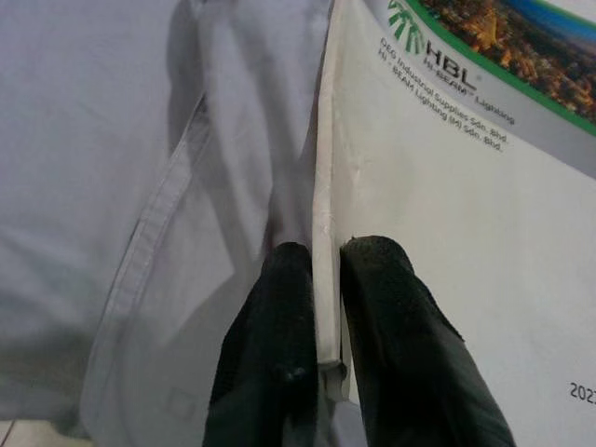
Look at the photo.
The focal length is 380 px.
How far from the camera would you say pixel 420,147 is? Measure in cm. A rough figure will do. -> 14 centimetres
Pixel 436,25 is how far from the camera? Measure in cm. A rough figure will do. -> 16 centimetres
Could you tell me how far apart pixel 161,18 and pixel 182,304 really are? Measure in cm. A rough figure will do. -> 12 centimetres
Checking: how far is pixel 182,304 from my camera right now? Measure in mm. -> 129 millimetres
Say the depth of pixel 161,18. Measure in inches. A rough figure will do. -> 6 inches
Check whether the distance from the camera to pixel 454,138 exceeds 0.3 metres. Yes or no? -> no
